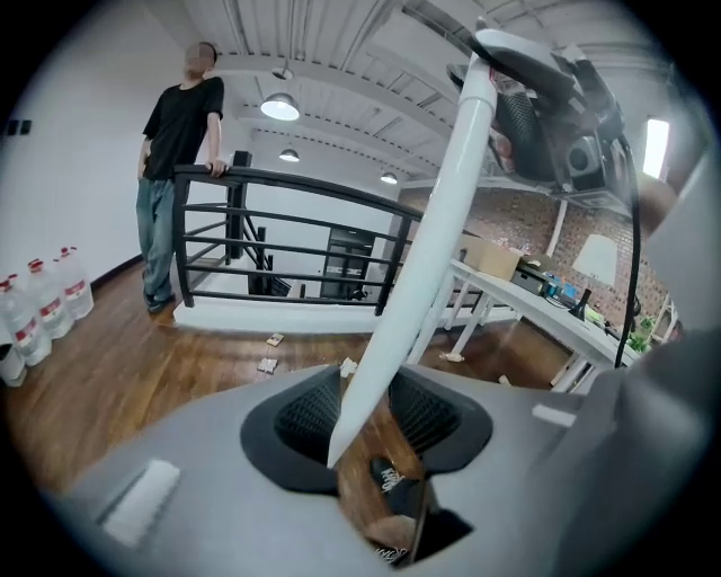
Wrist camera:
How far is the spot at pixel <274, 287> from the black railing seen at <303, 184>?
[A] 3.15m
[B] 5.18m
B
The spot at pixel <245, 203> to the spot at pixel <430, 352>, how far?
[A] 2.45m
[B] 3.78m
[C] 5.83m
A
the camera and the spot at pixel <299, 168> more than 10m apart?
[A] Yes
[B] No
B
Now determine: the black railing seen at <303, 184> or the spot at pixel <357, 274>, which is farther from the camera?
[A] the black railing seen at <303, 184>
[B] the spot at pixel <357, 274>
B
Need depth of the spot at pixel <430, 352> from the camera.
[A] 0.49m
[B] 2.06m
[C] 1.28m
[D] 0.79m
C
